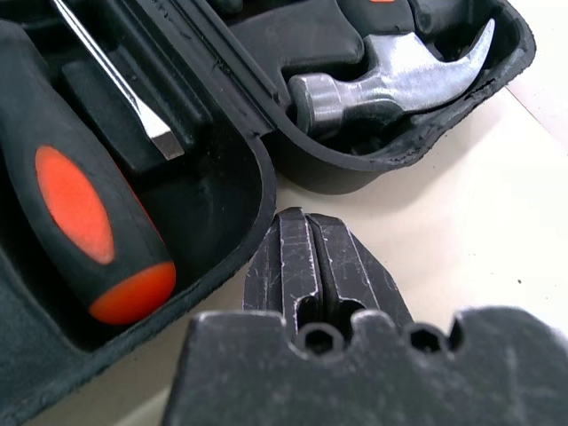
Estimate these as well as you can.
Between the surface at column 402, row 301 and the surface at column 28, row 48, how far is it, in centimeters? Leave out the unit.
12.2
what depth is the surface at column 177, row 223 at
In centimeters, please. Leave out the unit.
10.9
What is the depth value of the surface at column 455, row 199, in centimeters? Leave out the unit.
13.6
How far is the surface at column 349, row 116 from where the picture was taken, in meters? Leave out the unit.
0.120
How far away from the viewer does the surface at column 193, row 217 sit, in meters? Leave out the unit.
0.111
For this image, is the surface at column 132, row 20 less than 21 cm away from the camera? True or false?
True.
